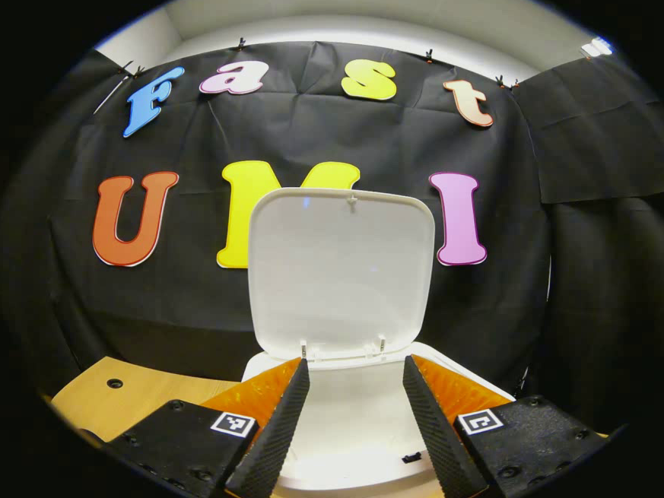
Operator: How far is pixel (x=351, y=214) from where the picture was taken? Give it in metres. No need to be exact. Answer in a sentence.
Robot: The depth is 0.22 m.
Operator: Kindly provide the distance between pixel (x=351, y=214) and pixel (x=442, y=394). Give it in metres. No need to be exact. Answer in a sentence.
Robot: They're about 0.18 m apart.
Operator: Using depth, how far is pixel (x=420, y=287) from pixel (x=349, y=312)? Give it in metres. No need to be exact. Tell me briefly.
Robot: 0.09 m or so.
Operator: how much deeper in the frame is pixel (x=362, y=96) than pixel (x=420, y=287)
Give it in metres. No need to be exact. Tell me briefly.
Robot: 0.38 m.
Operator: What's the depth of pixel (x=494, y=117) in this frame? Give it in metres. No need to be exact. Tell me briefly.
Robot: Roughly 0.61 m from the viewpoint.
